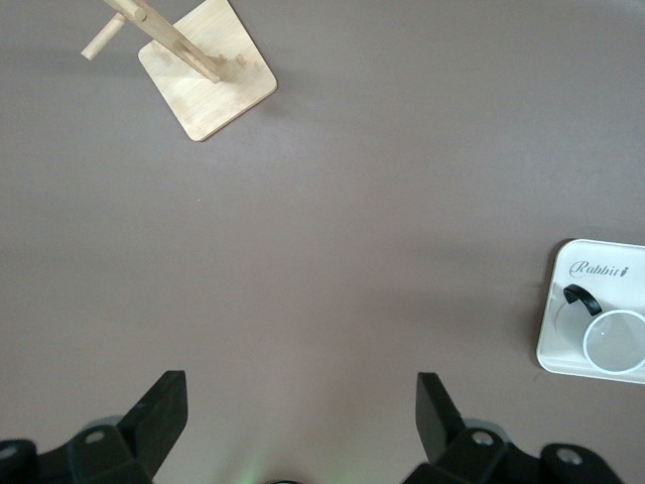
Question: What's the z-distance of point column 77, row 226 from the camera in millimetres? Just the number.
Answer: 648

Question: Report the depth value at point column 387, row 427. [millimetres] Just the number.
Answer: 670

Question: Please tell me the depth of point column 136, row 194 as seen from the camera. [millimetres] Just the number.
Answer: 634

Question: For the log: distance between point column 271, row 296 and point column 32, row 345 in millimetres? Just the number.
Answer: 441

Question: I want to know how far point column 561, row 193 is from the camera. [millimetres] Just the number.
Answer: 595

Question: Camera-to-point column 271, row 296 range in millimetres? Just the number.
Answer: 647

